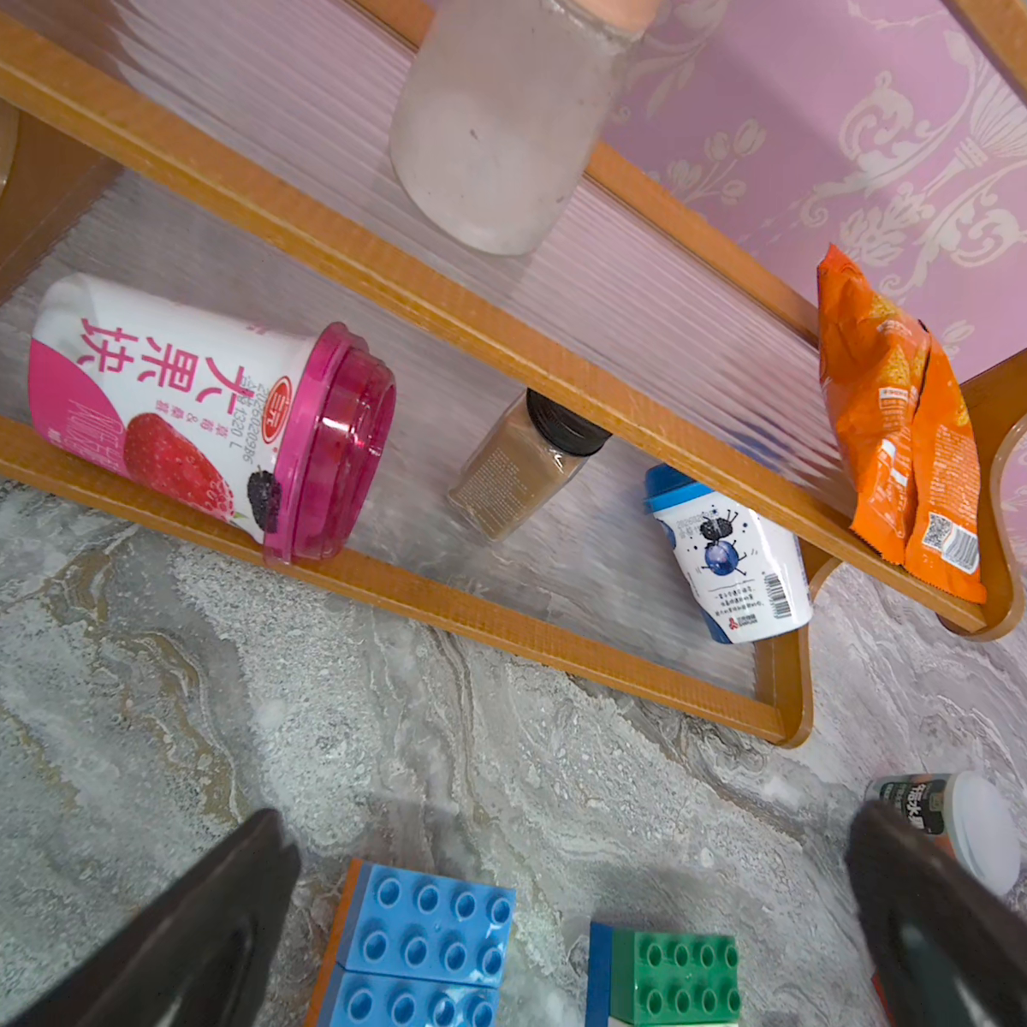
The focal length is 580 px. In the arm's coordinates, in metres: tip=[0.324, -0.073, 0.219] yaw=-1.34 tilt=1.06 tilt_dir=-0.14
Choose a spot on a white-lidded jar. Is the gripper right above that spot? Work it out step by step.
White-lidded jar: pixel (976, 827)
Spot straight below the gripper: (315, 829)
Offset right in the picture ≈ 0.396 m
Offset up in the picture ≈ -0.002 m
Picture right, in the arm's axes = (cos(yaw), sin(yaw)) = (cos(-1.34), sin(-1.34)) = (0.229, -0.973)
Picture up, in the arm's axes = (-sin(yaw), cos(yaw)) = (0.973, 0.229)
Move = offset right × picture right + offset up × picture up = 0.396 × (0.229, -0.973) + (-0.002) × (0.973, 0.229) = (0.089, -0.386) m
New position = tip + move = (0.324, -0.073) + (0.089, -0.386) = (0.413, -0.459) m
Length of the move = √(0.089² + (-0.386)²) = 0.396 m
Lined up (within 0.02 m)? 0.396 ≥ 0.02, so no
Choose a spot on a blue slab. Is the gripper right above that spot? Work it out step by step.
Blue slab: pixel (419, 942)
Spot straight below the gripper: (315, 829)
Offset right in the picture ≈ 0.037 m
Offset up in the picture ≈ -0.036 m
Picture right, in the arm's axes = (cos(yaw), sin(yaw)) = (cos(-1.34), sin(-1.34)) = (0.229, -0.973)
Picture up, in the arm's axes = (-sin(yaw), cos(yaw)) = (0.973, 0.229)
Move = offset right × picture right + offset up × picture up = 0.037 × (0.229, -0.973) + (-0.036) × (0.973, 0.229) = (-0.027, -0.044) m
New position = tip + move = (0.324, -0.073) + (-0.027, -0.044) = (0.297, -0.117) m
Length of the move = √((-0.027)² + (-0.044)²) = 0.052 m
Lined up (within 0.02 m)? 0.052 ≥ 0.02, so no
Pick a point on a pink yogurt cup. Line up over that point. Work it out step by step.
Pink yogurt cup: pixel (204, 418)
Spot straight below the gripper: (315, 829)
Offset right in the picture ≈ -0.078 m
Offset up in the picture ≈ 0.123 m
Picture right, in the arm's axes = (cos(yaw), sin(yaw)) = (cos(-1.34), sin(-1.34)) = (0.229, -0.973)
Picture up, in the arm's axes = (-sin(yaw), cos(yaw)) = (0.973, 0.229)
Move = offset right × picture right + offset up × picture up = -0.078 × (0.229, -0.973) + 0.123 × (0.973, 0.229) = (0.102, 0.104) m
New position = tip + move = (0.324, -0.073) + (0.102, 0.104) = (0.426, 0.031) m
Length of the move = √(0.102² + 0.104²) = 0.146 m
Already lined up (within 0.02 m)? 0.146 ≥ 0.02, so no
